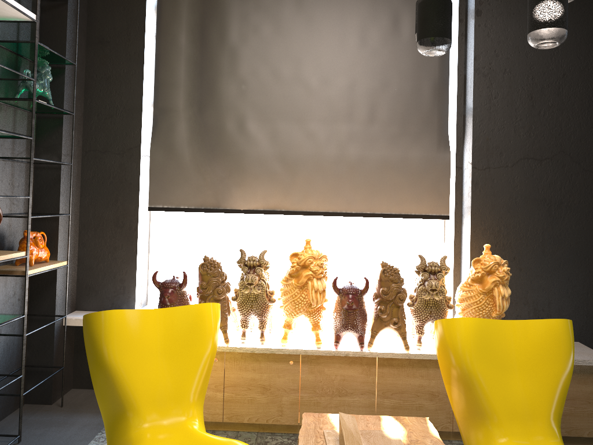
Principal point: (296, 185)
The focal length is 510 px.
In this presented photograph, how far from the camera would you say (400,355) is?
301cm

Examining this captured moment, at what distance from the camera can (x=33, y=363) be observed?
11.2 ft

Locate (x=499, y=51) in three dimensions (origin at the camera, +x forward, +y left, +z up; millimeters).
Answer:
(3472, -1376, 908)

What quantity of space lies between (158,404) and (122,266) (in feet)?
5.25

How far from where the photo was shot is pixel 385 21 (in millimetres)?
3722

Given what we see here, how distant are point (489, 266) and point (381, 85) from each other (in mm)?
1498

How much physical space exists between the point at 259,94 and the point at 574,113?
2.16 metres

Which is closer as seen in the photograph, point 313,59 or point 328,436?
point 328,436

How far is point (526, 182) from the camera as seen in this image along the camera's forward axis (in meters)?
3.44

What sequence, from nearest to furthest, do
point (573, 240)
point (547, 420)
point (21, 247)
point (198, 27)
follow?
point (547, 420) → point (21, 247) → point (573, 240) → point (198, 27)

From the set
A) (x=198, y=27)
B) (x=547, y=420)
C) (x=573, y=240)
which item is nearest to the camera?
(x=547, y=420)

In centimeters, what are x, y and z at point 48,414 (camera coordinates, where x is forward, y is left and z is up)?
(327, 158, -146)

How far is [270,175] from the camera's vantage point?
3695mm

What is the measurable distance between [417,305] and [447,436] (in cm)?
80

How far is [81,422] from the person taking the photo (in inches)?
125

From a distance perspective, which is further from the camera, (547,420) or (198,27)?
(198,27)

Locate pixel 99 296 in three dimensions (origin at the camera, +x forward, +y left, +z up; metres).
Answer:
(3.72, 1.43, -0.81)

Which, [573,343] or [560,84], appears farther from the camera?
[560,84]

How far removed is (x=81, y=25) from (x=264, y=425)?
3.00 m

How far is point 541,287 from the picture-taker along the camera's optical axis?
3420 mm

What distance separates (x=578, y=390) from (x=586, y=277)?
771mm

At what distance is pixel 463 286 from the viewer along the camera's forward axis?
3.04m

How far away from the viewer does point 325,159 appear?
370 cm
